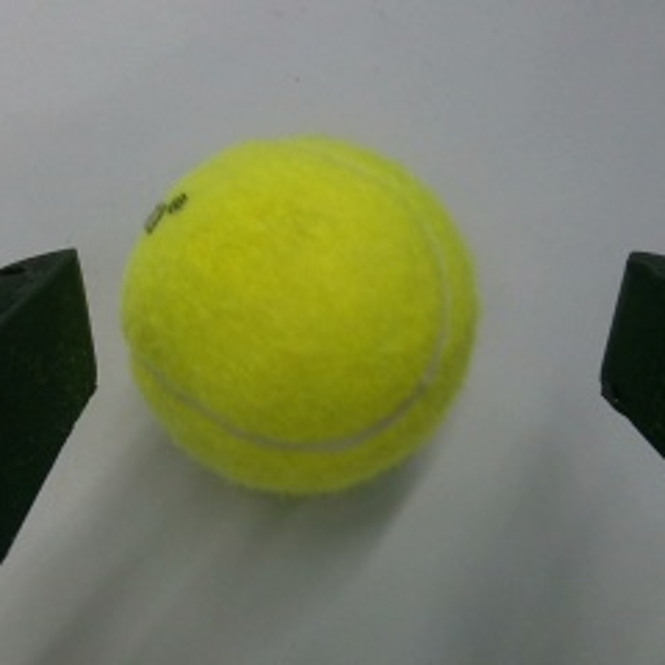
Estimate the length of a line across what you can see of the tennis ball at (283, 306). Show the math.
Physical size: about 5.6 cm
Opposite edges: (143, 236), (453, 391)
Size in pixels = sqrt((453 - 143)^2 + (391 - 236)^2) = 347 px
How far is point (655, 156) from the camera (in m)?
0.191
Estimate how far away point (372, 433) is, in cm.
9.2
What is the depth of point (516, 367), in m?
0.155
